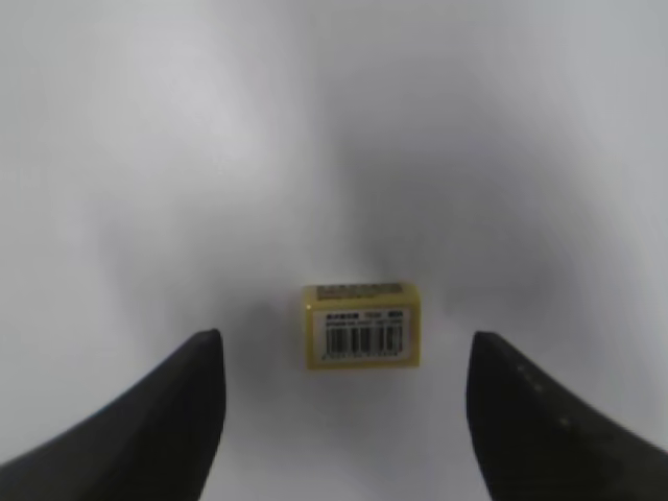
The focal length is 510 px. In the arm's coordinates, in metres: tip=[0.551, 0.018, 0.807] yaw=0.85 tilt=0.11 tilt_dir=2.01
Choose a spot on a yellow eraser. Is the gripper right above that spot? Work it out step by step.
Yellow eraser: at (360, 326)
Spot straight below the gripper: (341, 340)
Gap right in the picture ≈ 0.005 m
Gap up in the picture ≈ 0.004 m
Picture right, in the arm's axes = (cos(yaw), sin(yaw)) = (cos(0.85), sin(0.85)) = (0.660, 0.751)
Picture up, in the arm's axes = (-sin(yaw), cos(yaw)) = (-0.751, 0.660)
Move = gap right × picture right + gap up × picture up = 0.005 × (0.660, 0.751) + 0.004 × (-0.751, 0.660) = (0.000, 0.006) m
New position = tip + move = (0.551, 0.018) + (0.000, 0.006) = (0.551, 0.024) m
Length of the move = √(0.000² + 0.006²) = 0.006 m
Lined up (within 0.02 m)? 0.006 < 0.02, so yes
